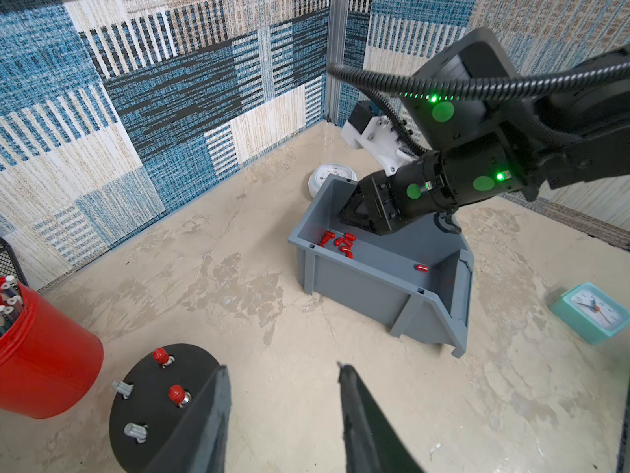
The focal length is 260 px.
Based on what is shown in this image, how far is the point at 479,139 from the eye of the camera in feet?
0.757

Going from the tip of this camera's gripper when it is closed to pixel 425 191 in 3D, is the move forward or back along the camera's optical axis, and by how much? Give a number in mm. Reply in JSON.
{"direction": "forward", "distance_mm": 186}

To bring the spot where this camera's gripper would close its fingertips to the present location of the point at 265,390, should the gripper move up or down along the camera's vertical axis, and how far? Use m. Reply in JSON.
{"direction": "down", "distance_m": 0.143}

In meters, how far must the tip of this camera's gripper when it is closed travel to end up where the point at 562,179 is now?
0.239

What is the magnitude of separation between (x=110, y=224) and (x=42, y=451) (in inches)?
13.22

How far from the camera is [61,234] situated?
0.421m

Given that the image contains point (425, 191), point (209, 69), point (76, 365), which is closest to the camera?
point (425, 191)

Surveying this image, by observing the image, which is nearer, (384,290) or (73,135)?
(384,290)

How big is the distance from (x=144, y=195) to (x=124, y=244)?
100 millimetres

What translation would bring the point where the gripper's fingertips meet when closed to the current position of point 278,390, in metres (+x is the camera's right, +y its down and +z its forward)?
(-0.039, 0.142, 0.255)

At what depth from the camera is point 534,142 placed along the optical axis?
21.5 cm

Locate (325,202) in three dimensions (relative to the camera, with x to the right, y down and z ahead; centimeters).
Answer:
(1.4, -5.2, 43.4)

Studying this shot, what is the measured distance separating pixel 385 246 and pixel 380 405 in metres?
0.229

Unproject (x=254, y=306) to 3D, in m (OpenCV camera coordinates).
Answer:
(-0.101, 0.105, 0.422)

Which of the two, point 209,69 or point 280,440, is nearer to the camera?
point 280,440

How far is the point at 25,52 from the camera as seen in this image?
29.8cm

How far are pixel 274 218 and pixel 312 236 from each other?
0.484 ft

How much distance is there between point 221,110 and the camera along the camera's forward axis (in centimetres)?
55.5

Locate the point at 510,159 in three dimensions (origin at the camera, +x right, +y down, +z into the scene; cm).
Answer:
(15.3, -5.7, 22.6)

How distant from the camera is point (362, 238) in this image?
0.496 m

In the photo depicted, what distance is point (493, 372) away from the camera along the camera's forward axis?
381 mm

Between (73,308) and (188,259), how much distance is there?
7.58 inches

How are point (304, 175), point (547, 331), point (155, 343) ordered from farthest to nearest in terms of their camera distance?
point (304, 175) → point (547, 331) → point (155, 343)

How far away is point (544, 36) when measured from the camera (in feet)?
1.570

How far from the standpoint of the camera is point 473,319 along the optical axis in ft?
1.394

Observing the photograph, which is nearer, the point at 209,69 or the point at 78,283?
the point at 78,283

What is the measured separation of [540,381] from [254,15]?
0.730 meters
